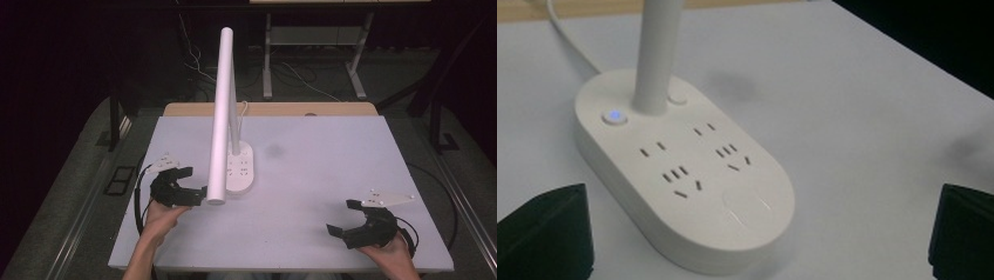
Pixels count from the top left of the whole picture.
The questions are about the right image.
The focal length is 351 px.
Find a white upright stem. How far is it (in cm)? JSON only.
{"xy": [655, 45], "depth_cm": 20.6}
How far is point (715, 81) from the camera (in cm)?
35.0
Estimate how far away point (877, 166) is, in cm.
32.6
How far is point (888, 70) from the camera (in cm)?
48.2
